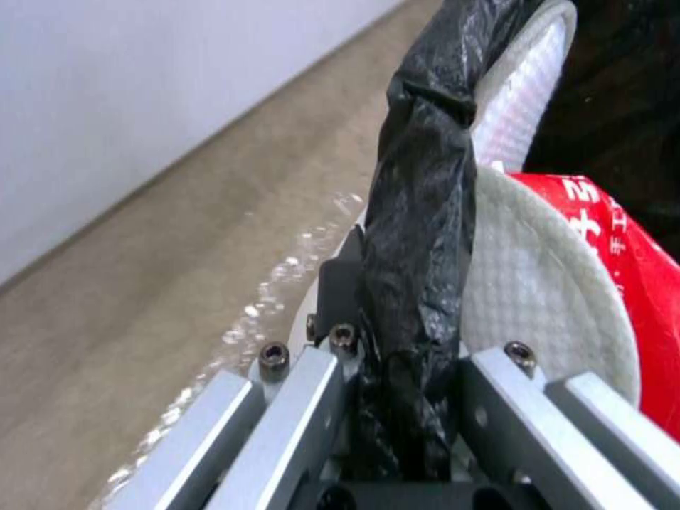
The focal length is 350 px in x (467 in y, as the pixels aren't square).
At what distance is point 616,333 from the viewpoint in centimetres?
10.7

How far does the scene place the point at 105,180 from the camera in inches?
19.61

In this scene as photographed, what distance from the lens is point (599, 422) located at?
2.86 inches

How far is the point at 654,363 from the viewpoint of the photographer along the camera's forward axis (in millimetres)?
118

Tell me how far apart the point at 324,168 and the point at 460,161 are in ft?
1.854

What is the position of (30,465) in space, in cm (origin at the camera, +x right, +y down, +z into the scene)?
(-33.9, 17.3, 37.9)

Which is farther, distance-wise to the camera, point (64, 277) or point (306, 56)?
point (306, 56)

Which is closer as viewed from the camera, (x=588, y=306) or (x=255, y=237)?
(x=588, y=306)

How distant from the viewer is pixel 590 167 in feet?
0.613

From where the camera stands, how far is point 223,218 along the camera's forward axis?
1.839 feet

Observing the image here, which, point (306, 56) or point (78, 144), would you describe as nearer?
point (78, 144)

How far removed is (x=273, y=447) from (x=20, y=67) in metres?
0.501

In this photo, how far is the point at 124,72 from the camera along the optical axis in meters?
0.472

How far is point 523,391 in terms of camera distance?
0.078 meters

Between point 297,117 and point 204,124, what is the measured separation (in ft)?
0.596

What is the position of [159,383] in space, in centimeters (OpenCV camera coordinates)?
(-22.9, 12.3, 44.0)

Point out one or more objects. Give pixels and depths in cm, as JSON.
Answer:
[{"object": "bunched black bag", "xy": [418, 283], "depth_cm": 9.5}, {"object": "packet", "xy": [631, 269], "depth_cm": 12.2}, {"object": "slipper", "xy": [547, 297], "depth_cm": 11.7}]
